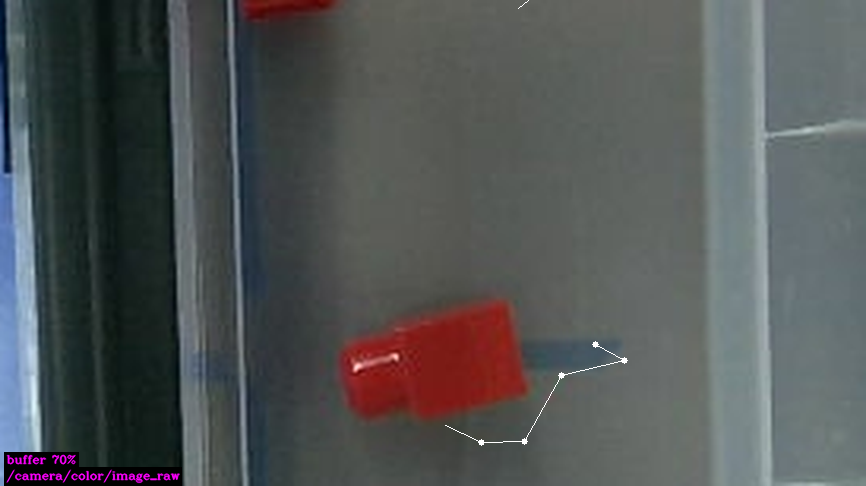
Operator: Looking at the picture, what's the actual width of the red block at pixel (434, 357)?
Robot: About 0.034 m.
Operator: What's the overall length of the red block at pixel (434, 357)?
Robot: About 0.058 m.
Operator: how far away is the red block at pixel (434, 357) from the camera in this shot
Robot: About 0.469 m.
